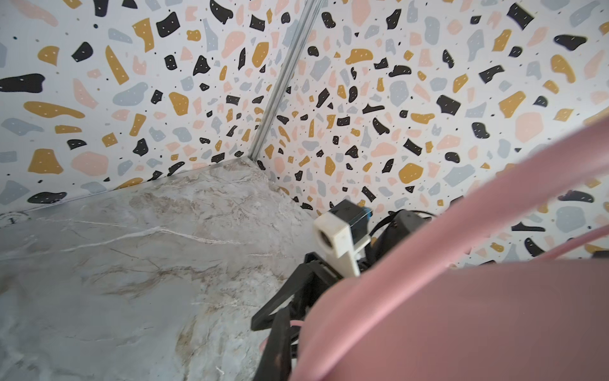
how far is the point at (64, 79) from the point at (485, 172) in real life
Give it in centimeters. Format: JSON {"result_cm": 87}
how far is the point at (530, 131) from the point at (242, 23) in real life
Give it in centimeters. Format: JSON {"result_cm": 70}
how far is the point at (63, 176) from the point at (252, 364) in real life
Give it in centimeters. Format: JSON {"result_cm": 48}
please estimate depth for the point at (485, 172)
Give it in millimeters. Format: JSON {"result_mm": 572}
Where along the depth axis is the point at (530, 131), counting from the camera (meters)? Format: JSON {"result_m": 0.51}
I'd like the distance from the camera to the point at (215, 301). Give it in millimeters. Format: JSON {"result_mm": 411}
